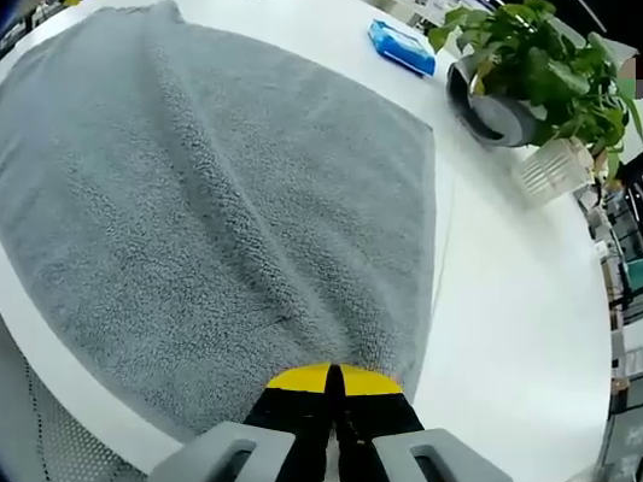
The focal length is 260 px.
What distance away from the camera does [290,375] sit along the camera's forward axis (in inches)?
3.51

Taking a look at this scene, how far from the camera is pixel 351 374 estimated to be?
0.092 metres

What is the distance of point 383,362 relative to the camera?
0.124 metres

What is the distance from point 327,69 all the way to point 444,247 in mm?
226

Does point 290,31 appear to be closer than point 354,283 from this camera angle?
No

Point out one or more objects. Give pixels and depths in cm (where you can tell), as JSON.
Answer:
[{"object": "potted plant", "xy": [530, 64]}, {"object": "blue packet", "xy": [401, 46], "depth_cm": 31.7}, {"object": "towel", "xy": [197, 190], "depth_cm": 12.4}]

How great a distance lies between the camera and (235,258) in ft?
0.386

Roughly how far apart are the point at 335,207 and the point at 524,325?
0.765 feet

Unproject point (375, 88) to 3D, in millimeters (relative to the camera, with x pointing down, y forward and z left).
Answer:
(-183, 260, -64)

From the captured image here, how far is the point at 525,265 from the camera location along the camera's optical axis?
0.237 metres

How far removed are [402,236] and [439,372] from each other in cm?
9.8

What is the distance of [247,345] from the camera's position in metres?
0.106

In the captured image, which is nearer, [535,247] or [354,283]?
[354,283]

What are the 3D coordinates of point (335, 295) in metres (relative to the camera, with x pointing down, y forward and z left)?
(0.029, 0.131, -0.008)

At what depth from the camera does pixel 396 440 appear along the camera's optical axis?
51 millimetres

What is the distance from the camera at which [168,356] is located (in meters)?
0.090

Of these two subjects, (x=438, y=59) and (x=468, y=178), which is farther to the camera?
(x=438, y=59)

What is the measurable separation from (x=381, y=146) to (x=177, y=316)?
0.649 feet
